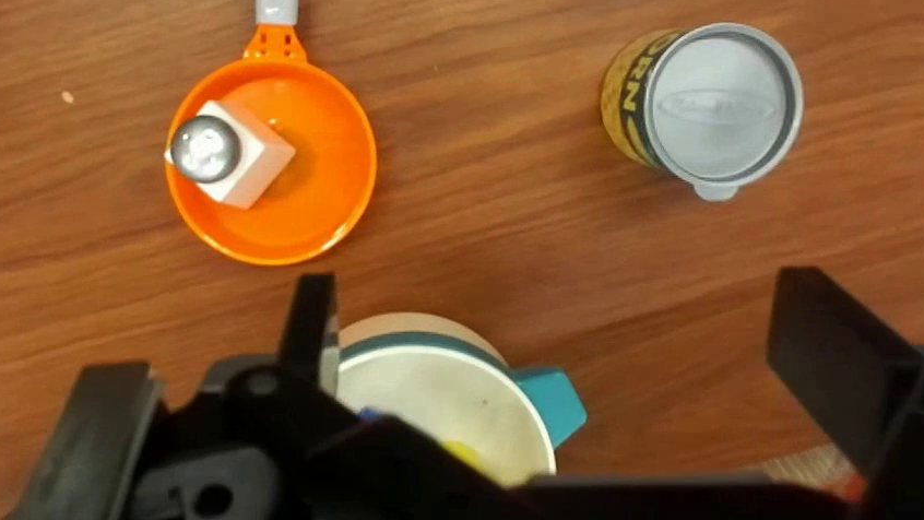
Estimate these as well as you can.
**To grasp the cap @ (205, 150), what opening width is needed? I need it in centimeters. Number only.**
2.4

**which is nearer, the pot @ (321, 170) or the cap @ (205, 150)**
cap

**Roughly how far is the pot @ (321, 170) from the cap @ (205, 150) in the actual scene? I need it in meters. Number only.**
0.081

